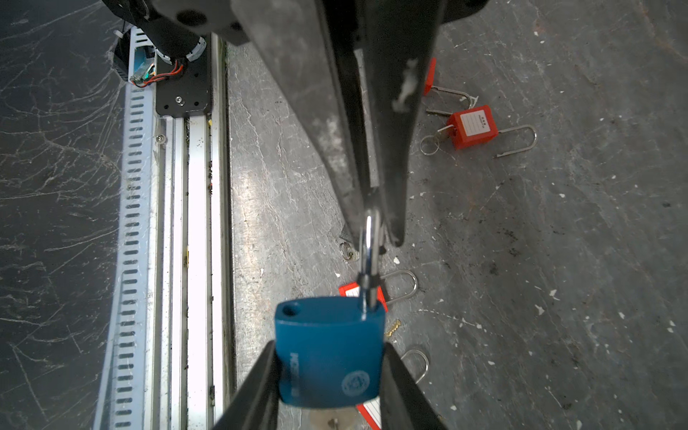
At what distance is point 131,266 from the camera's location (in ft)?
0.957

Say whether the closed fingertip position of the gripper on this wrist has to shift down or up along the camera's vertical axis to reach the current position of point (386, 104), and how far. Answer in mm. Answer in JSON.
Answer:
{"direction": "up", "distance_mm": 77}

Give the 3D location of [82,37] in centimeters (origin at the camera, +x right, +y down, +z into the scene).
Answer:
(-35.2, -23.9, 34.7)

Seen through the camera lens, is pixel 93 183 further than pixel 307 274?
Yes

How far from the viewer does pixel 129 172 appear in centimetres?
31.1

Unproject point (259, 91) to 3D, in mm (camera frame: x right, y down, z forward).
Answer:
(-95, -158, 330)

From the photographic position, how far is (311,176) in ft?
1.010

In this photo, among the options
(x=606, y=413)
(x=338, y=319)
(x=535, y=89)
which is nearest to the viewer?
(x=338, y=319)

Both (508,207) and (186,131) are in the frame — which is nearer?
(508,207)

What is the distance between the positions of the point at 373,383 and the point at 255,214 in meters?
0.249

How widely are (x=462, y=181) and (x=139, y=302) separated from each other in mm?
413

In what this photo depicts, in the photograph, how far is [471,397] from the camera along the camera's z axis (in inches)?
10.33

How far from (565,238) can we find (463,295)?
14.1 cm

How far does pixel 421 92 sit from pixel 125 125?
402 millimetres

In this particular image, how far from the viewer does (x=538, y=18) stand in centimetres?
33.9

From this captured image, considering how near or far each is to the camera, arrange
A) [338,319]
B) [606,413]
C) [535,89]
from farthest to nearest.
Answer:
[535,89] > [606,413] > [338,319]

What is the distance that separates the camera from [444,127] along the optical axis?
0.315 m

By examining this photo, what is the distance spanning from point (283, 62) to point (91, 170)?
1.276 feet

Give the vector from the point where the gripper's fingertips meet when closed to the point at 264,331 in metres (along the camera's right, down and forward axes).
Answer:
(-0.073, 0.075, 0.185)

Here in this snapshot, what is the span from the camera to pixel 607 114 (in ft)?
1.025

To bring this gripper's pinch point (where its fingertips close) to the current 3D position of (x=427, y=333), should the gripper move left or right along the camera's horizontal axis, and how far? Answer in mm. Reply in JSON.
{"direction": "right", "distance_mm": 113}

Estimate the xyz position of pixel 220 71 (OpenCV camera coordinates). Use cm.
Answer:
(-15.0, -18.6, 33.6)

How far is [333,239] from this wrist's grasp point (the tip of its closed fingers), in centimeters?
20.1

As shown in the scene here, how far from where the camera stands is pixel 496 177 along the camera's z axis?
0.992ft

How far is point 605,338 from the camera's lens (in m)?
0.269

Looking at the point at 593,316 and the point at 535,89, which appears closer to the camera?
the point at 593,316
